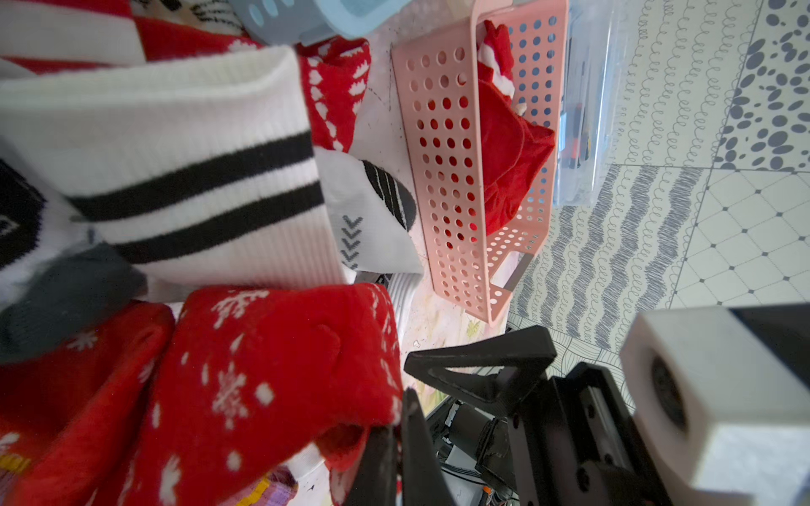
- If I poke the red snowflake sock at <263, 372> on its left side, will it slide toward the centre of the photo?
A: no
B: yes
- B
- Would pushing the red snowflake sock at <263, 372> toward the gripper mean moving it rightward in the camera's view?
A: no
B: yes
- B
